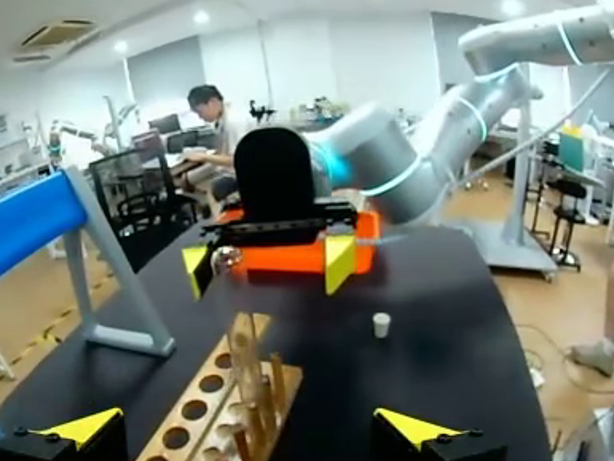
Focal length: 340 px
Input: What's the distance from my viewpoint to point (x=381, y=50)?
1: 451 centimetres
2: 912 centimetres
3: 223 centimetres
Output: 1
Input: What's the distance from my viewpoint to point (x=420, y=72)?
1: 455 centimetres
2: 638 centimetres
Output: 1
Input: What's the distance from my viewpoint to point (x=453, y=77)?
1: 220 centimetres
2: 1882 centimetres
3: 920 centimetres
4: 450 centimetres
Output: 4
Input: What's the distance from my viewpoint to point (x=421, y=69)?
1: 733 centimetres
2: 452 centimetres
Output: 2
Input: What's the distance from my viewpoint to point (x=93, y=114)?
1: 478 centimetres
2: 309 centimetres
Output: 1
